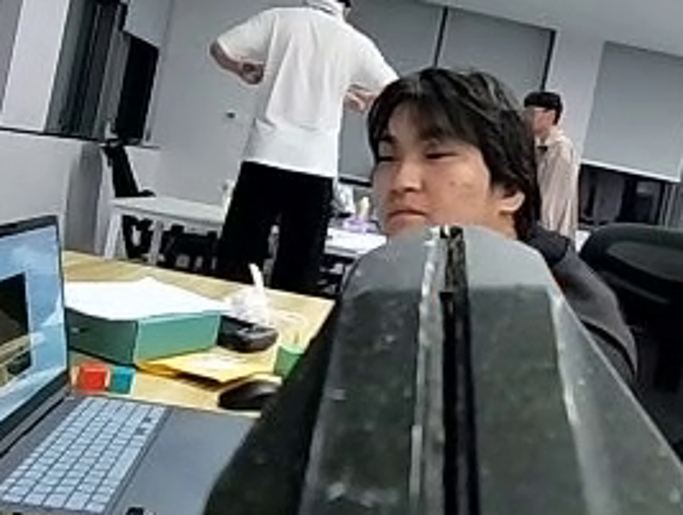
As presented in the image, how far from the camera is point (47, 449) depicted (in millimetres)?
865

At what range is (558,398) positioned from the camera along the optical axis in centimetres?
6.2

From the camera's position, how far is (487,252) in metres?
0.081

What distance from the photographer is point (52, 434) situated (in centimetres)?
90.9

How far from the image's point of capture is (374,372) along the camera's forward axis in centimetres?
6.6

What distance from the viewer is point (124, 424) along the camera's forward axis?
978mm

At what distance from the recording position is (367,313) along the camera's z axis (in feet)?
0.238

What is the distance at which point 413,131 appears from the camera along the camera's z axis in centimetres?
99.7
